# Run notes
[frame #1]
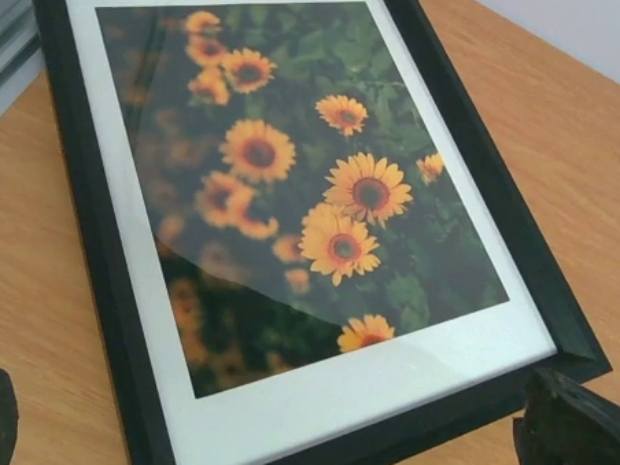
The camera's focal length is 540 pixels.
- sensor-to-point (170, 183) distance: 0.361 m
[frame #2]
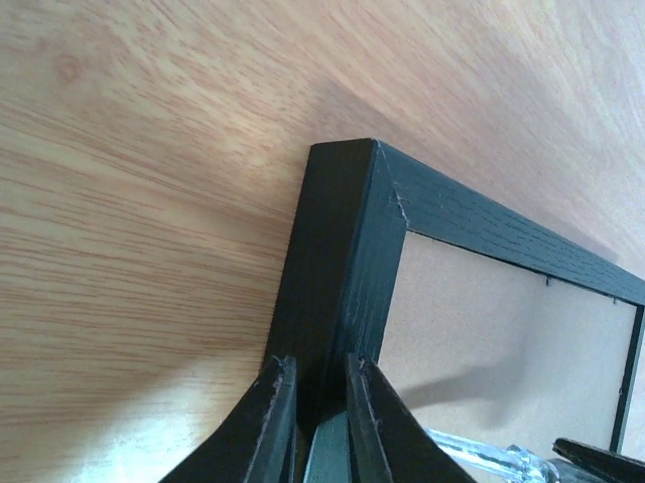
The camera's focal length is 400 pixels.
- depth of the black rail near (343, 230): 0.097 m
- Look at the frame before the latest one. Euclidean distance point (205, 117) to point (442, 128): 0.210 m
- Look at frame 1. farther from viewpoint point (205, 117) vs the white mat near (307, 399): point (205, 117)
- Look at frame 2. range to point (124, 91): 0.080 m
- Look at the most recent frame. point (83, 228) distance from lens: 0.078 m
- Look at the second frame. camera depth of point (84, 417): 0.083 m
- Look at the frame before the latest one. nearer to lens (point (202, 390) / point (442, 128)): point (202, 390)
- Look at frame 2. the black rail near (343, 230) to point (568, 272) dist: 0.171 m
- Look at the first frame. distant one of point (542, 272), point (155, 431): point (542, 272)
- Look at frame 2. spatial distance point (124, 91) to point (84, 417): 0.069 m
